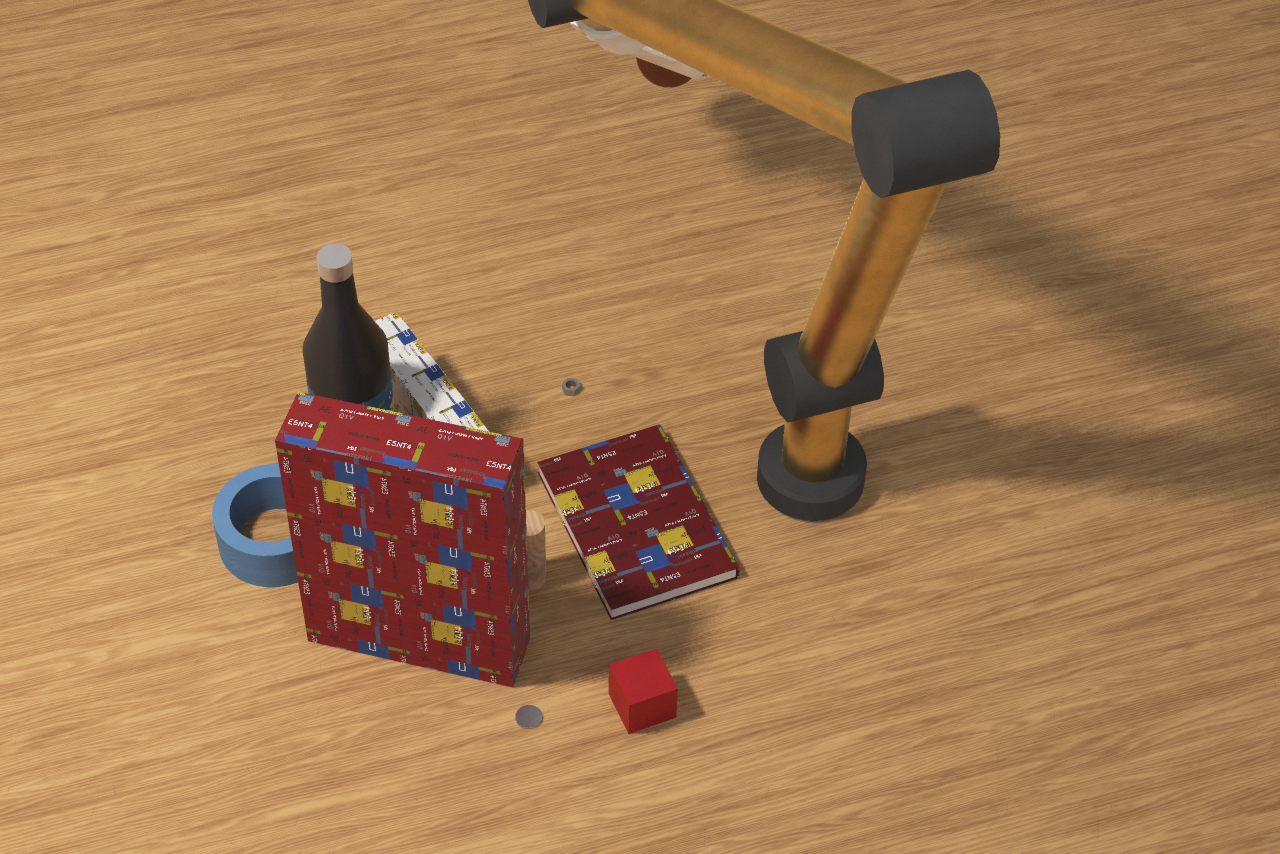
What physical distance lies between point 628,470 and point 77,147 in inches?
29.62

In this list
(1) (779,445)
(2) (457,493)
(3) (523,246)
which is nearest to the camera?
(2) (457,493)

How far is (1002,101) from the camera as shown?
253.0 centimetres

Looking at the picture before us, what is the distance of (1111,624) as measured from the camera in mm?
2071

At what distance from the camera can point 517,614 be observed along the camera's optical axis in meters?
1.96

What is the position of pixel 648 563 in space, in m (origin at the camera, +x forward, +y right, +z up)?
(2.086, 0.008, -0.125)

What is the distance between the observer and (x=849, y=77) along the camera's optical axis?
1.72 m

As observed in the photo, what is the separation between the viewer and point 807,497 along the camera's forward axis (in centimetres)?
211.7

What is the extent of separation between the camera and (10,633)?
204.4 cm

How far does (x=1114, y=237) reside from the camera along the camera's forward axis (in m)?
2.40

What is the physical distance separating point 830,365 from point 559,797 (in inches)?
17.33

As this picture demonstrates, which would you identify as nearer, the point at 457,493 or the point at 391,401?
the point at 457,493

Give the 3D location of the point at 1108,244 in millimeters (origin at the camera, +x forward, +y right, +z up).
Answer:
(2388, 493, 192)

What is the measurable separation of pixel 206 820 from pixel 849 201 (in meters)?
0.96

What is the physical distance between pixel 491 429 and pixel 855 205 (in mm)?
559

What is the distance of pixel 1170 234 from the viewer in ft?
7.87

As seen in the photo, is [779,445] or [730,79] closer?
[730,79]
